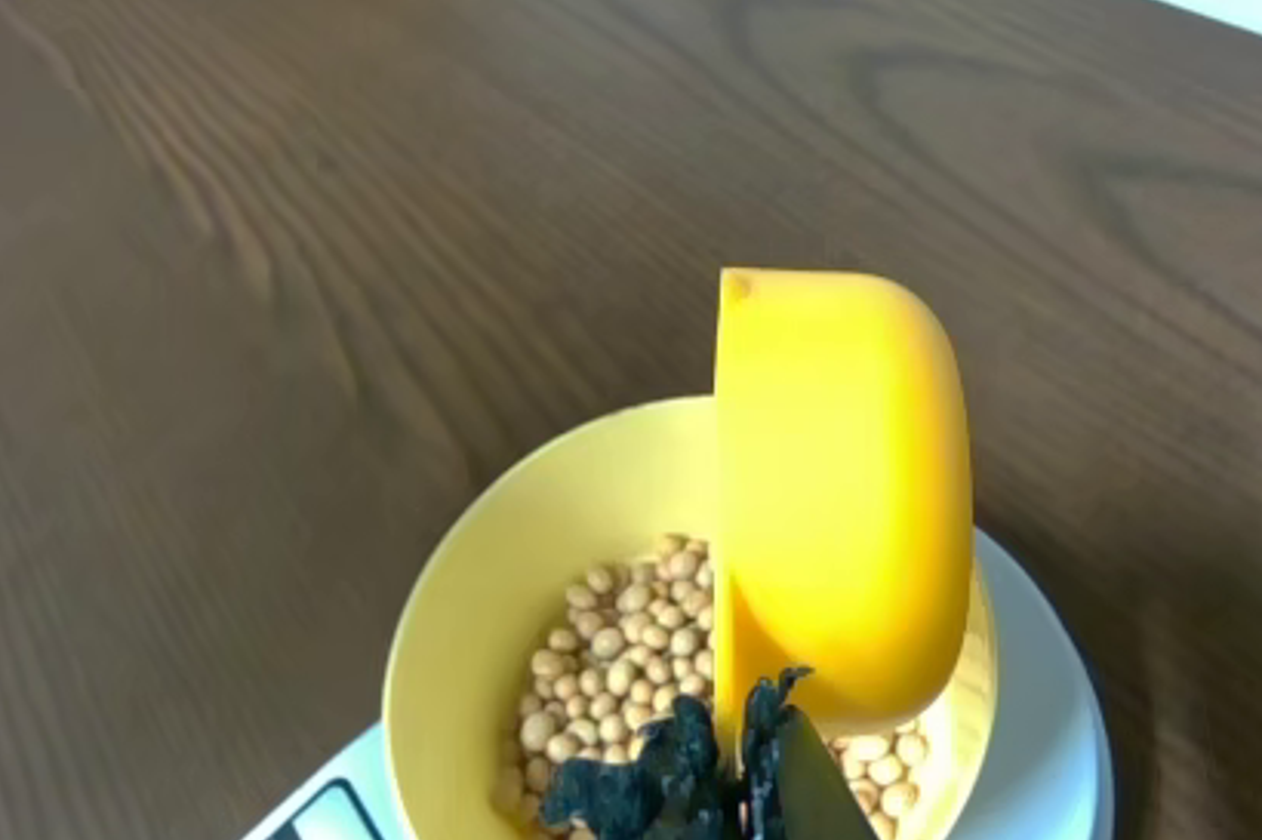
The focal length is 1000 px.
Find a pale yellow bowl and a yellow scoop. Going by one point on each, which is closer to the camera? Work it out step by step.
Pale yellow bowl: at (610, 487), depth ≈ 23.7 cm
Yellow scoop: at (844, 444), depth ≈ 11.0 cm
Comparison: 11.0 < 23.7
Answer: yellow scoop
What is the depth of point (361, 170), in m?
0.445
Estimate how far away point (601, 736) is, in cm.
21.8
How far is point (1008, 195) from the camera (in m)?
0.365
